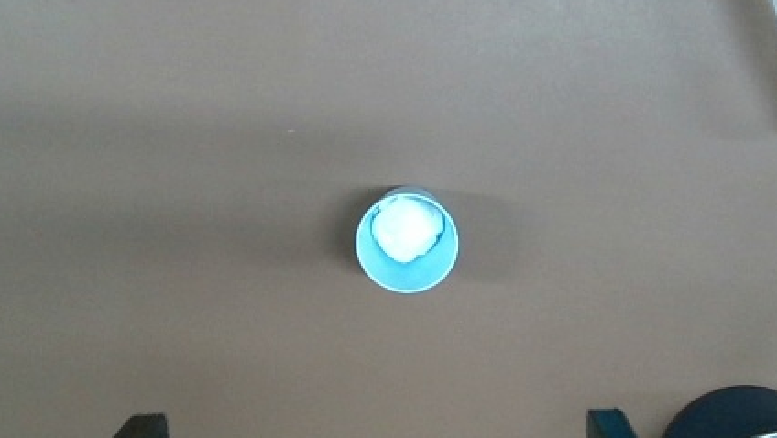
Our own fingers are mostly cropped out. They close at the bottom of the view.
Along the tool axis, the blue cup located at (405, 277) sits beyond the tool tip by 42 cm.
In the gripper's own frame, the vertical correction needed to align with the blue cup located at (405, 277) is 8 cm down.
